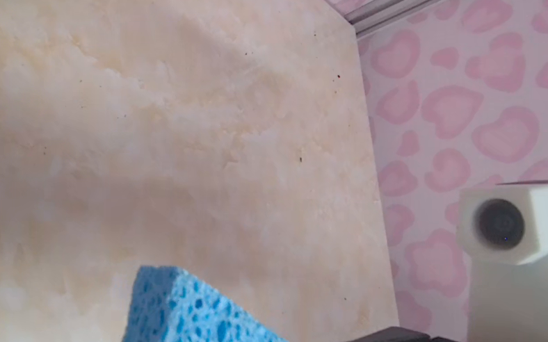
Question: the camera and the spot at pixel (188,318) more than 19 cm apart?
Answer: no

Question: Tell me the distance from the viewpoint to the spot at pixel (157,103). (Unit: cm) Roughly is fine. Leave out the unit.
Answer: 37

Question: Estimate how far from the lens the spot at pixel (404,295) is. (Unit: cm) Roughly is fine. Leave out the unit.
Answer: 78

